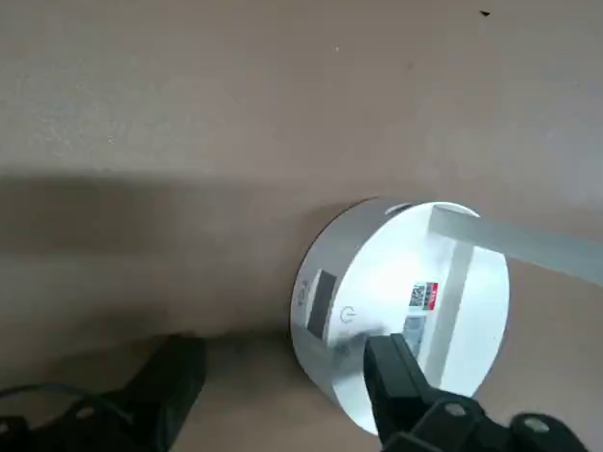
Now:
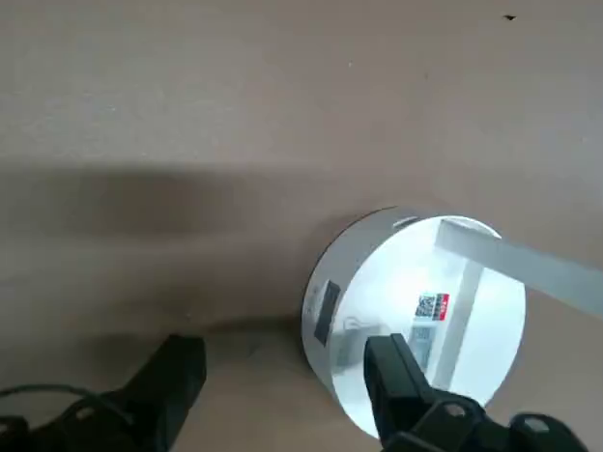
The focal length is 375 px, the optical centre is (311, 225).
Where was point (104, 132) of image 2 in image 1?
[74, 107]
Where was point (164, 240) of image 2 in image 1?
[142, 229]
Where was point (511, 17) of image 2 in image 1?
[486, 13]
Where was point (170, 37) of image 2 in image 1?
[150, 6]
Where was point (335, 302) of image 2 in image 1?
[332, 291]
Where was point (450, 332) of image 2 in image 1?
[440, 322]
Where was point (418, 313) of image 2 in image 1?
[411, 303]
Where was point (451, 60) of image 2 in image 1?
[432, 52]
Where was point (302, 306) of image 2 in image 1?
[291, 301]
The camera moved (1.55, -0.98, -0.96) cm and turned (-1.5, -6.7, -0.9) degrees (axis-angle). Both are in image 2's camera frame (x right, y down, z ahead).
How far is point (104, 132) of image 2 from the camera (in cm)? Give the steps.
Match in image 1: (74, 107)
Lens distortion: small
Corrected for the turn = (74, 107) rotated by (1.5, 6.7, 0.9) degrees = (132, 101)
Shift in y = 101 - 132 = -31 px
Pixels from centre = 101 - 225 = -124 px
Depth = (focal length * move down - pixels from centre * move ahead) / shift = (375 * (-0.98) - (-124) * (-0.96)) / (-31) = (-367.5 - 119.04) / (-31) = -486.54 / (-31) = 15.7 cm
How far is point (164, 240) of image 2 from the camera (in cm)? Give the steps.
Match in image 1: (142, 229)
Lens distortion: small
Corrected for the turn = (142, 229) rotated by (1.5, 6.7, 0.9) degrees = (192, 217)
Shift in x = 192 - 164 = 28 px
Pixels from centre = 192 - 311 = -119 px
Depth = (focal length * move right - pixels from centre * move ahead) / shift = (375 * 1.55 - (-119) * (-0.96)) / 28 = (581.25 - 114.24) / 28 = 467.01 / 28 = 16.7 cm
